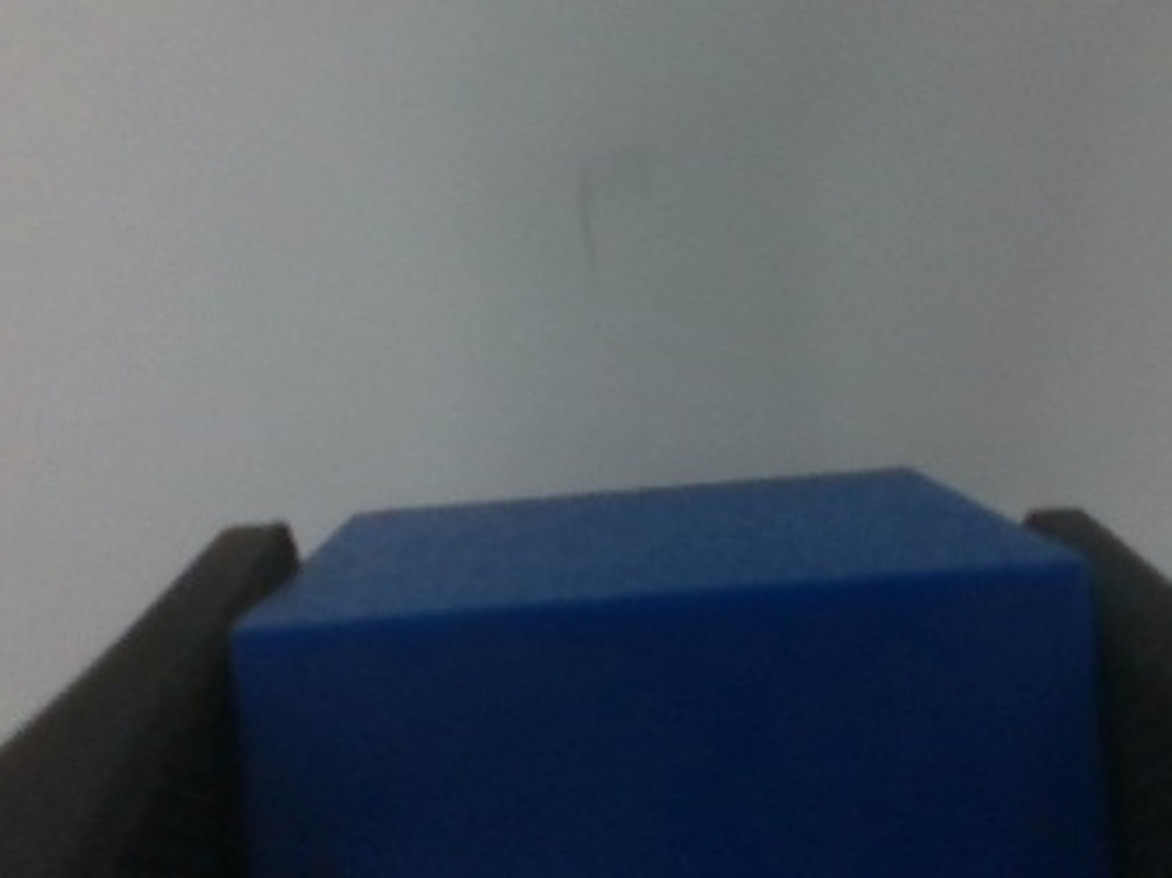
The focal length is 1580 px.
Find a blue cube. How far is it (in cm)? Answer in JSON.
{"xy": [715, 680], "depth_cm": 10.4}
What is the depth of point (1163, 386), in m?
0.185
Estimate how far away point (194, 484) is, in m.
0.181
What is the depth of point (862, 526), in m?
0.127
